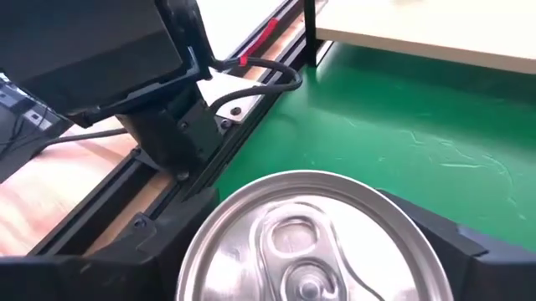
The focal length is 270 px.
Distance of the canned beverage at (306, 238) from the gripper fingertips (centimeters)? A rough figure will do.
approx 3 centimeters

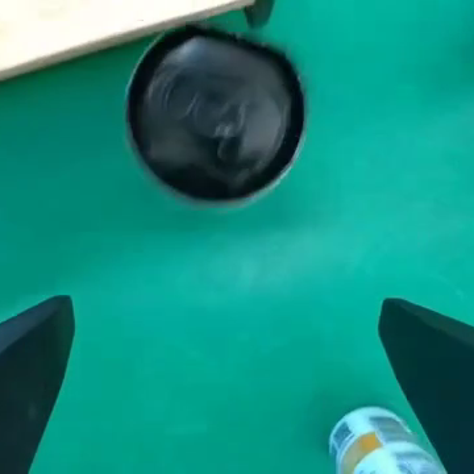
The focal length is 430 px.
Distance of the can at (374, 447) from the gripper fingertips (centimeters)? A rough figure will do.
approx 20 centimeters

